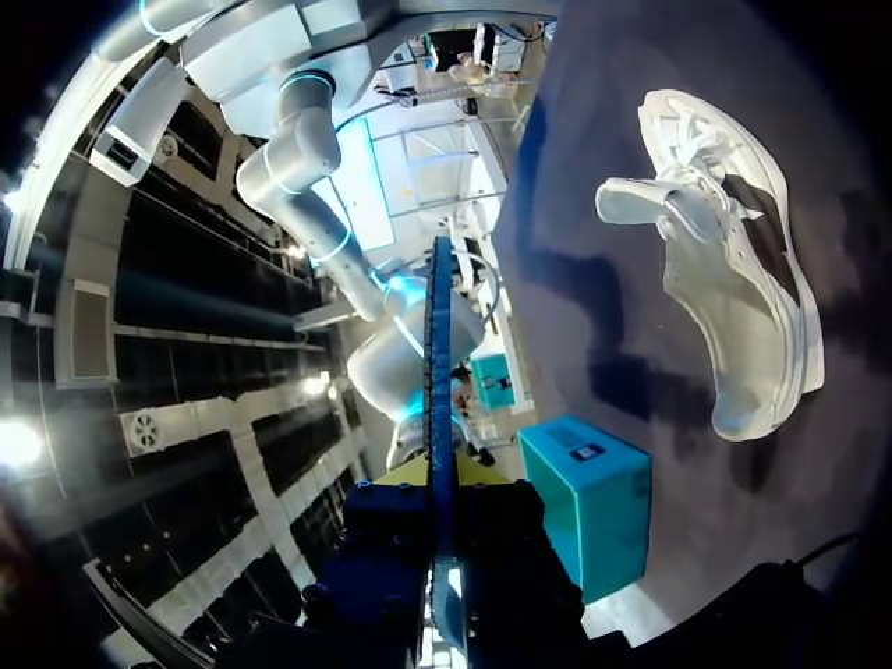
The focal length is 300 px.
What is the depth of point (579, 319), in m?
0.540
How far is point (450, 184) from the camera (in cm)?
352.8
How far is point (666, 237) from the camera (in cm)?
15.4
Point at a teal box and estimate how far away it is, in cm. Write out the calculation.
Position in the image: (491, 370)
Edges: (488, 357), (498, 408)
Size in the image = √((498 - 488)² + (408 - 357)²) = 52 px
Real size ≈ 28.5 cm
Distance = focal length × real size / size in the image = 300 × 28.5 / 52 = 164.4 cm
